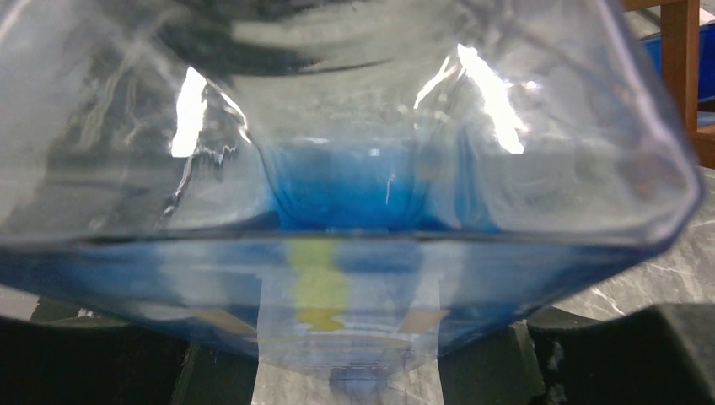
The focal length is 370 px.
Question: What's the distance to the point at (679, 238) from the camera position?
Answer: around 0.315 meters

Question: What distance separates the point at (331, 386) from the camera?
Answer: around 0.276 meters

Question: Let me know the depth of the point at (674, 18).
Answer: around 0.240 meters

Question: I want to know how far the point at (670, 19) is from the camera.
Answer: around 0.242 meters

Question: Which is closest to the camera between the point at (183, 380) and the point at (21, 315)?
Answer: the point at (183, 380)

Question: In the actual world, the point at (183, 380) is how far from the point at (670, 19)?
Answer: around 0.334 meters

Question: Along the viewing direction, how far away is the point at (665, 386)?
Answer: around 0.034 meters

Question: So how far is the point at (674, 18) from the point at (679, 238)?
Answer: around 0.184 meters

